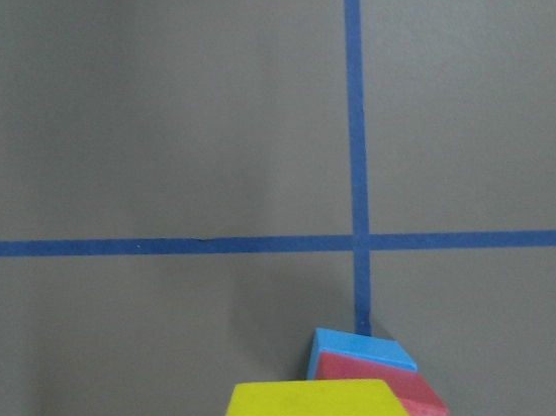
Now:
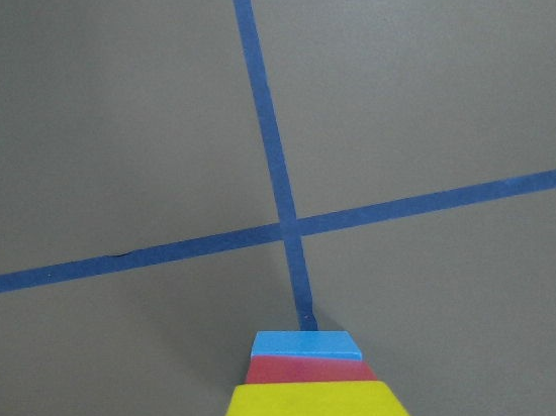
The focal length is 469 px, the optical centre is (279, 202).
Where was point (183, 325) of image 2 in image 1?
[251, 312]
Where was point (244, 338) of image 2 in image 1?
[303, 333]
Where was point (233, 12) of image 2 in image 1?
[340, 36]
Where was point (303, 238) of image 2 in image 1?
[372, 253]
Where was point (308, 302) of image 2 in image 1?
[367, 310]
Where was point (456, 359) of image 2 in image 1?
[491, 384]
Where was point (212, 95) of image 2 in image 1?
[310, 109]
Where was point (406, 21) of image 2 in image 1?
[498, 71]
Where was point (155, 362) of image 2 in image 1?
[220, 340]
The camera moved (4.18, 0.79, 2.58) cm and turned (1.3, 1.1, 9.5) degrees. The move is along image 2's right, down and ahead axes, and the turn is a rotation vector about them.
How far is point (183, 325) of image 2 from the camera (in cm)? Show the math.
In image 1: (251, 312)
Lens distortion: small
With the camera's turn undone = (251, 312) rotated by (-1.3, -1.1, -9.5) degrees = (261, 327)
Shift in x = 261 − 183 = 78 px
Pixels from centre = 261 − 279 = -18 px
Depth = (focal length × move right − pixels from centre × move ahead) / shift = (469 × 4.18 − (-18) × 2.58) / 78 = (1960.42 − (-46.44)) / 78 = 2006.86 / 78 = 25.7 cm
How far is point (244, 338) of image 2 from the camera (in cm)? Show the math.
In image 1: (303, 333)
Lens distortion: small
With the camera's turn undone = (303, 333) rotated by (-1.3, -1.1, -9.5) degrees = (316, 339)
Shift in x = 316 − 244 = 72 px
Pixels from centre = 316 − 279 = 37 px
Depth = (focal length × move right − pixels from centre × move ahead) / shift = (469 × 4.18 − 37 × 2.58) / 72 = (1960.42 − 95.46) / 72 = 1864.96 / 72 = 25.9 cm
